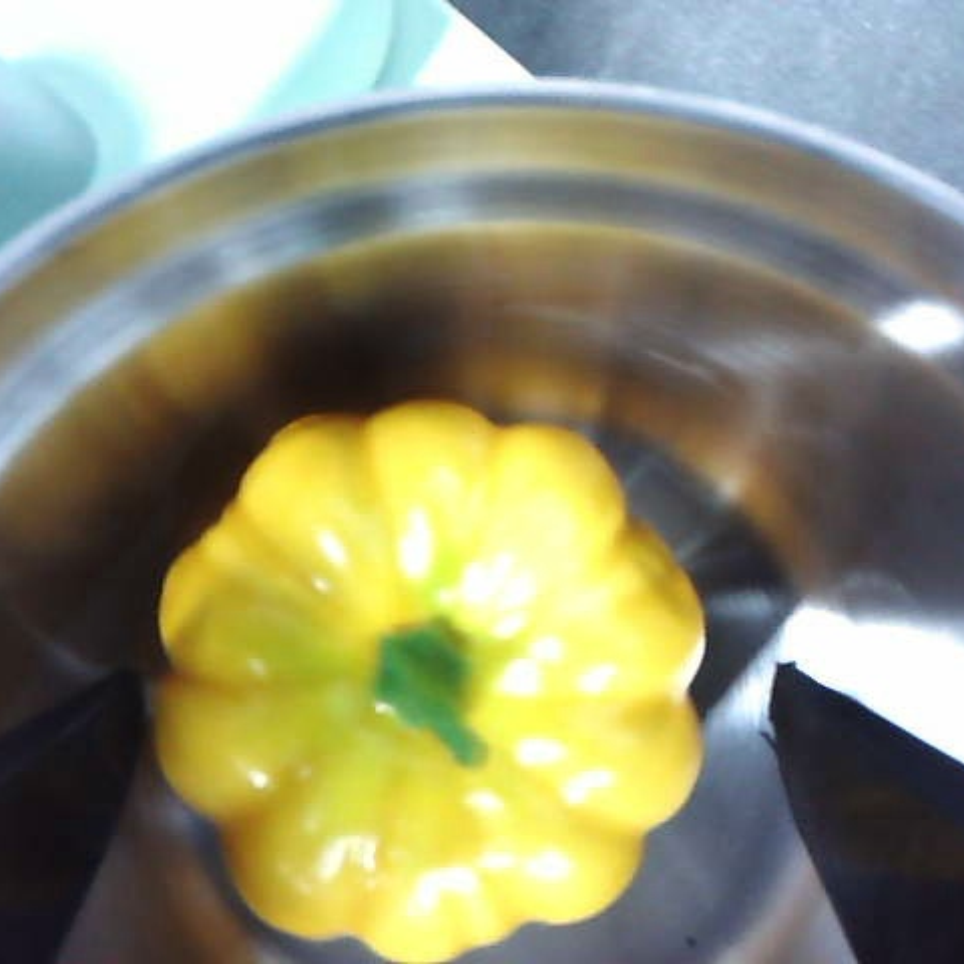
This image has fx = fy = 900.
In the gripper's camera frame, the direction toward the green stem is up.
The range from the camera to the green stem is 11 centimeters.
